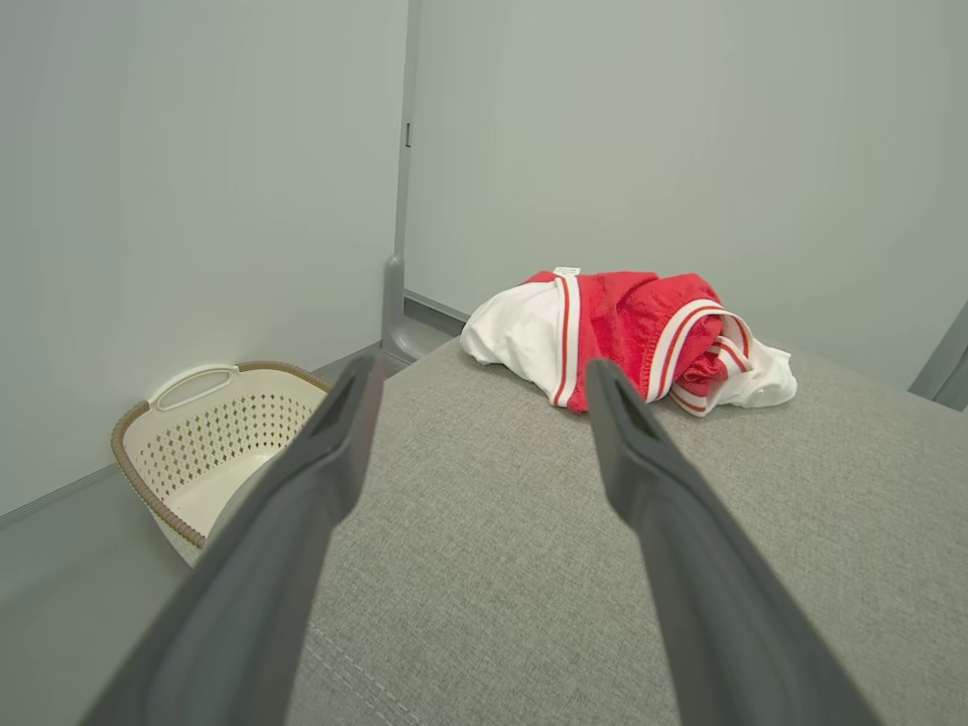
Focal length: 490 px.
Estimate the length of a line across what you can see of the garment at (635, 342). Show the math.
Real span: about 26.0 cm
Edges: (462, 335), (772, 348)
Span in the image = sqrt((772 - 462)^2 + (348 - 335)^2) = 310 px
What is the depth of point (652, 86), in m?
0.745
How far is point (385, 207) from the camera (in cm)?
79.0
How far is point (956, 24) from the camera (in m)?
0.547
